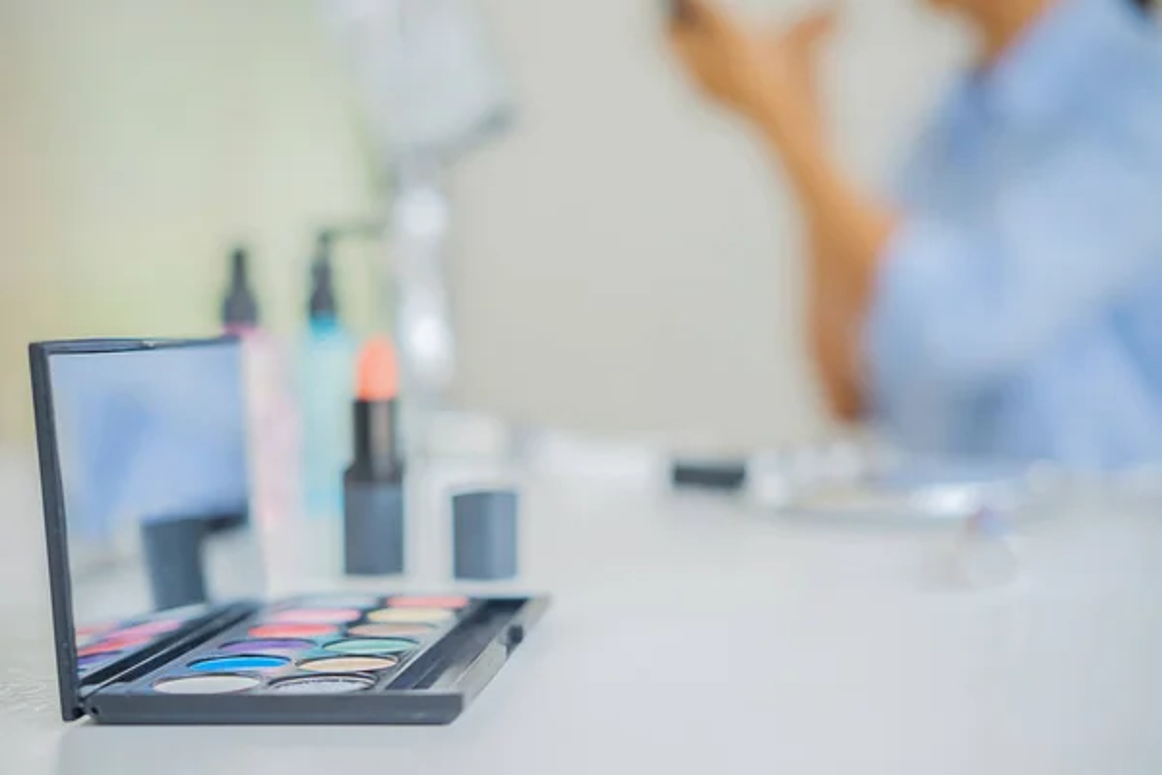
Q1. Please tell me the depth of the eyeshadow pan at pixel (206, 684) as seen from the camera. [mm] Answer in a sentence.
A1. The estimated depth of the eyeshadow pan at pixel (206, 684) from the camera is 539 mm.

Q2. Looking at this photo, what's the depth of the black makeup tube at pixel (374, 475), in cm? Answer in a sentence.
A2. The depth of the black makeup tube at pixel (374, 475) is 72.3 cm.

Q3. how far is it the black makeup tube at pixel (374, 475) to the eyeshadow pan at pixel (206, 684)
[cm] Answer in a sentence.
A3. The 3D distance between the black makeup tube at pixel (374, 475) and the eyeshadow pan at pixel (206, 684) comes to 19.1 cm.

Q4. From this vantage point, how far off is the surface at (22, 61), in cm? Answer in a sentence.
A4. The surface at (22, 61) is at a depth of 89.2 cm.

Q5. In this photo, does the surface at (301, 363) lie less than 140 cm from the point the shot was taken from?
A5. yes

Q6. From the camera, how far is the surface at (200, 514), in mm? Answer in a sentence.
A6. From where the picture was taken, the surface at (200, 514) is about 645 mm away.

